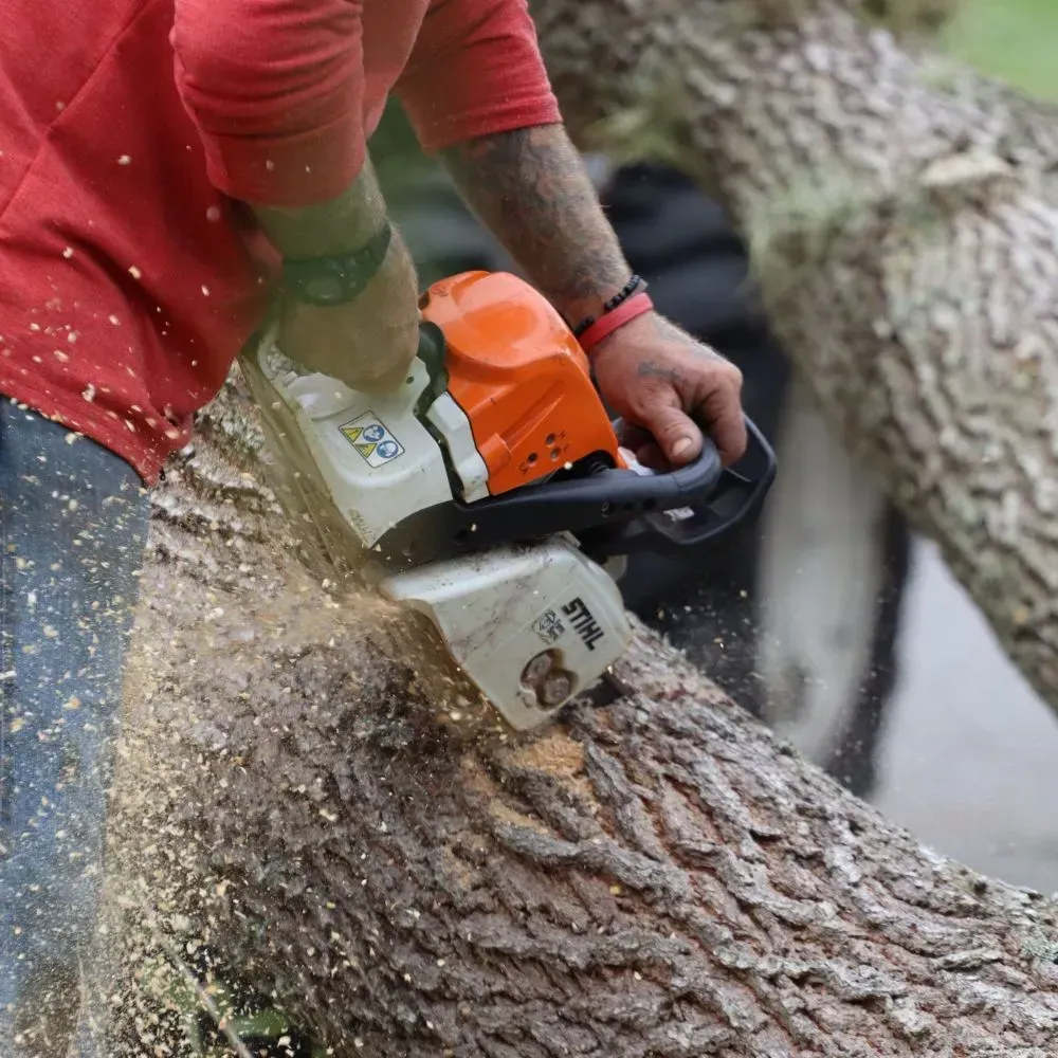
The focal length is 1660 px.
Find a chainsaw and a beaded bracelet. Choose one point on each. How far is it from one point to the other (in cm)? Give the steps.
Chainsaw: pixel (494, 491), depth ≈ 119.2 cm
Beaded bracelet: pixel (613, 303), depth ≈ 129.6 cm
Difference in the image plane ≈ 17.5 cm
Depth difference = 129.6 − 119.2 = 10.4 cm
Total distance = √(difference in the image plane² + depth difference²) = √(17.5² + 10.4²) = 20.4 cm
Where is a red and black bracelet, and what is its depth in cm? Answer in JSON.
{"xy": [615, 313], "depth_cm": 129.5}
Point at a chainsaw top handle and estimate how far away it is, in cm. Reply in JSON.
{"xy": [595, 511], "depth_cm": 122.0}
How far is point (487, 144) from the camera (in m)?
1.25
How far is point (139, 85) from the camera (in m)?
0.99
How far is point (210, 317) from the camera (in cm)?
106.3
